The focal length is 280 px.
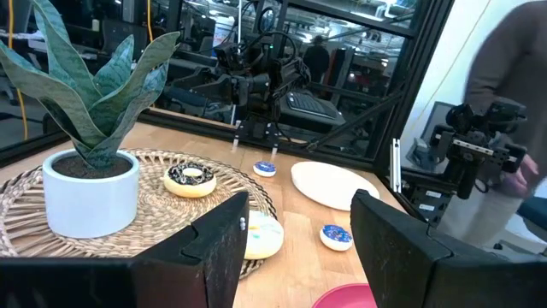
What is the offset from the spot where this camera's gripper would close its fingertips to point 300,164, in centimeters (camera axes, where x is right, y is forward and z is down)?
(4.9, 55.9, -0.1)

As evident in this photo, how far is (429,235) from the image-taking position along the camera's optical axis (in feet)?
0.228

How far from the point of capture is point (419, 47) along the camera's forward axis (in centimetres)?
67.9

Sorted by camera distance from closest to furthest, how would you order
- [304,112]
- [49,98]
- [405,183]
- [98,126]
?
[49,98] < [98,126] < [405,183] < [304,112]

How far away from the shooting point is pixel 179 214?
1.312ft

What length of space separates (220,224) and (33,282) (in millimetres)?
43

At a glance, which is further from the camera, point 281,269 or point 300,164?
point 300,164

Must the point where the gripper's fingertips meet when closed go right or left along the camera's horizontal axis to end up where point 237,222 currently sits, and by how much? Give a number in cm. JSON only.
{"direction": "left", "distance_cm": 2.1}

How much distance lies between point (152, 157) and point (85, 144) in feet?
0.841

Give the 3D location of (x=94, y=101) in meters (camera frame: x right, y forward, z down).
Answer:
(-0.186, 0.280, -0.057)

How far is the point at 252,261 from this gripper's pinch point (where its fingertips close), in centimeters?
26.0

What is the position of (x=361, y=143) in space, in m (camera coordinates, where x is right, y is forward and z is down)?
(0.256, 0.831, -0.041)

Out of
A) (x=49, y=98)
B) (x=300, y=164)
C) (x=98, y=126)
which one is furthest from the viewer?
(x=300, y=164)

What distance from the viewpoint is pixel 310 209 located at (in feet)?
1.674

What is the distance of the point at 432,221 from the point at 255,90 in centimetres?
65.3

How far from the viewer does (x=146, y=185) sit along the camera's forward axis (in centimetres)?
45.0

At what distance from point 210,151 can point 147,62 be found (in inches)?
16.48

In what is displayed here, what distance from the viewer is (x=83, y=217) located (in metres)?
0.305

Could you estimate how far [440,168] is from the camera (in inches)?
34.58

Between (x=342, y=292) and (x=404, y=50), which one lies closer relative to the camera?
(x=342, y=292)

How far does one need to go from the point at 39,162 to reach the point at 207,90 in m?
0.300

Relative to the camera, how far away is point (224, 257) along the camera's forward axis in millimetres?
68

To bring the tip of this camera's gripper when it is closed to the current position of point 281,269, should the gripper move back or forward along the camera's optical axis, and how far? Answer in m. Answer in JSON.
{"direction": "forward", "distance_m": 0.239}

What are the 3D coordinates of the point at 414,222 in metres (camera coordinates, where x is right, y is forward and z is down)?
(0.039, 0.077, 0.019)

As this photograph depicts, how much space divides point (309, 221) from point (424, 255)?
1.374 ft

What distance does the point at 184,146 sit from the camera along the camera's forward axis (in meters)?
0.657

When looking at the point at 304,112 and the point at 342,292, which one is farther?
the point at 304,112
